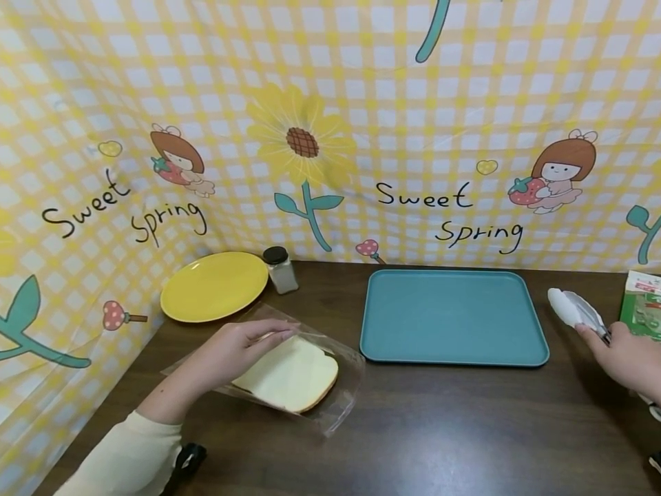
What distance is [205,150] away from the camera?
584 mm

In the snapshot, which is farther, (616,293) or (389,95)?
(616,293)

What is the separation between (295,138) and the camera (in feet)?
1.81

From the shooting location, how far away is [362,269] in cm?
73.3

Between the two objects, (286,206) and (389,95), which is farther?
(286,206)

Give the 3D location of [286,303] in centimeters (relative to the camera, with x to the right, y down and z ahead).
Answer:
(-8.4, 12.2, 68.4)

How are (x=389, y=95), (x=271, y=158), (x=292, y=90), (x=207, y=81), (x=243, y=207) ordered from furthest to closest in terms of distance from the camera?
(x=243, y=207) > (x=271, y=158) > (x=207, y=81) > (x=292, y=90) > (x=389, y=95)

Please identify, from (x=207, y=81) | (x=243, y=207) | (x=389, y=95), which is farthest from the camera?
(x=243, y=207)

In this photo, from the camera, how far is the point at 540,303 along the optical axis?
0.56 meters

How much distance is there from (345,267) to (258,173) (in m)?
0.28

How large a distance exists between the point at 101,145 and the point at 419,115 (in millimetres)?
517

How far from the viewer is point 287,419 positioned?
0.50 metres

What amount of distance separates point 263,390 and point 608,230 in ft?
2.13

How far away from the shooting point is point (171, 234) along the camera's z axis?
0.75m

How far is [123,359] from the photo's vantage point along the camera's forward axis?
60.7 cm

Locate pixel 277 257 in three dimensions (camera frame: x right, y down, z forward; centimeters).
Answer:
(-9.5, 1.9, 64.7)

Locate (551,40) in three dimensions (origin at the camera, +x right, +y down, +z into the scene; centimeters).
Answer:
(25.7, -27.1, 35.7)

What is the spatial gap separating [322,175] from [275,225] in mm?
163

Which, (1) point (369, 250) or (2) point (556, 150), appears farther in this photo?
(1) point (369, 250)

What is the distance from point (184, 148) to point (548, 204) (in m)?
0.61

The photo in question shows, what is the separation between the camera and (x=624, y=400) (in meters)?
0.42

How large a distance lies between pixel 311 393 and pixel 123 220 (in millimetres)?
458

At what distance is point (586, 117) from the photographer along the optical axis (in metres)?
0.41
